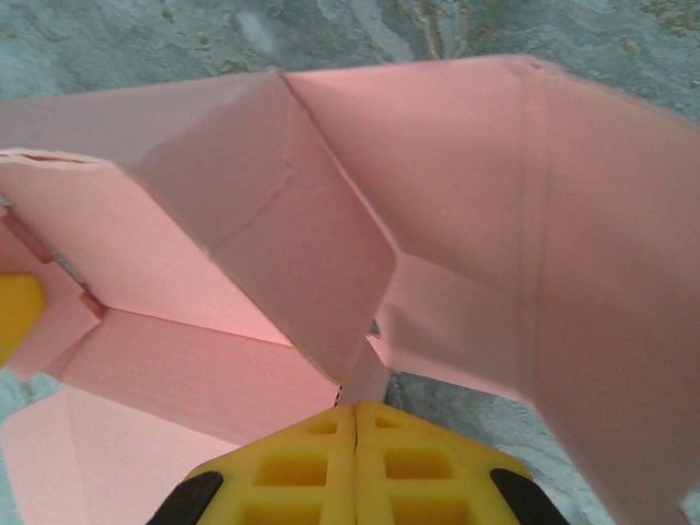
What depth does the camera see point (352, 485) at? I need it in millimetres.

61 mm

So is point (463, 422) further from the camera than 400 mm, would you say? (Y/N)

N

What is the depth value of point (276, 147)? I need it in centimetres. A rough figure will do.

8 cm

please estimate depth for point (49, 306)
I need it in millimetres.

179 mm

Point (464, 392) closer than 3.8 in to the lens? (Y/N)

N

